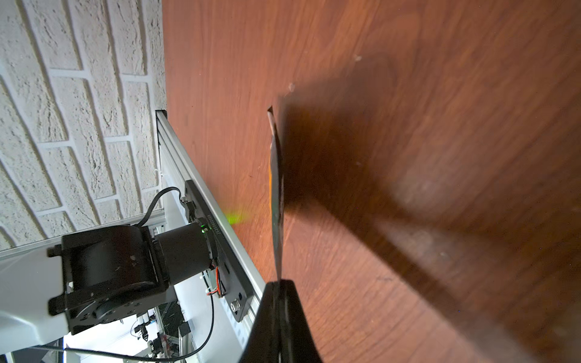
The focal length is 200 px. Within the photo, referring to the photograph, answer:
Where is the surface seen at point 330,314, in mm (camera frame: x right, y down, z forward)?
(33, 86, 138)

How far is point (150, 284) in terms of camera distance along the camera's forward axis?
21.3 centimetres

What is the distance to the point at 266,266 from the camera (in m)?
0.193

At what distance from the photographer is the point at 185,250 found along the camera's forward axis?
250 mm

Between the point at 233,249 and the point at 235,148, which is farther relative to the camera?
the point at 233,249

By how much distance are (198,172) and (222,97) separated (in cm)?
13.9

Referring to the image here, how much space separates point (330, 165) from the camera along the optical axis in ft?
0.376

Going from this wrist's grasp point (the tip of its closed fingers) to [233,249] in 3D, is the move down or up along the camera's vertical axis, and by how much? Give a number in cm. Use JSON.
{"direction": "down", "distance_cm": 2.5}

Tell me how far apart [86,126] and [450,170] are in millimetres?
554

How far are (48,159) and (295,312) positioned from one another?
561 millimetres

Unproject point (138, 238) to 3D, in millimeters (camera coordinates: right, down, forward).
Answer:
(-161, 63, 228)

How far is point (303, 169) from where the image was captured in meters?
0.132

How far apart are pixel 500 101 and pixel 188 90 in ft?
0.977

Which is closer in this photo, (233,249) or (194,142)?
(233,249)

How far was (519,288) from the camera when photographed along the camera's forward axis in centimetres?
6.6

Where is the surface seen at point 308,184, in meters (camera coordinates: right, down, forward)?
(0.017, 0.003, 0.131)

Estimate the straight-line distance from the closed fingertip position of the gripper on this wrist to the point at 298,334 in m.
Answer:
0.031

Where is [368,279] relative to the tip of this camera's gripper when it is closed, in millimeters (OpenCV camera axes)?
(46, 0, 14)

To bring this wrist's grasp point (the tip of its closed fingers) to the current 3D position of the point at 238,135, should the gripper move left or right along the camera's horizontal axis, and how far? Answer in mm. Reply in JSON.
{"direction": "left", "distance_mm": 41}

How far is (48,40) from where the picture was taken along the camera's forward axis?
310mm

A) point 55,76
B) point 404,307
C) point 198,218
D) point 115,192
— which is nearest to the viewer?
point 404,307

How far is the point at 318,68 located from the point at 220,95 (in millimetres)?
128

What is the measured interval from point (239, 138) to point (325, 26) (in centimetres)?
11.2

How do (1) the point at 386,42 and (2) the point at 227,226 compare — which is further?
(2) the point at 227,226

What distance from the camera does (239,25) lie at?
0.159 meters

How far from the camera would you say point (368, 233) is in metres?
0.104

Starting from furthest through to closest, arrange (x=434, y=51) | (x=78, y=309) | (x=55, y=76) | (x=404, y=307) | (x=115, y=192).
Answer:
(x=115, y=192)
(x=55, y=76)
(x=78, y=309)
(x=404, y=307)
(x=434, y=51)
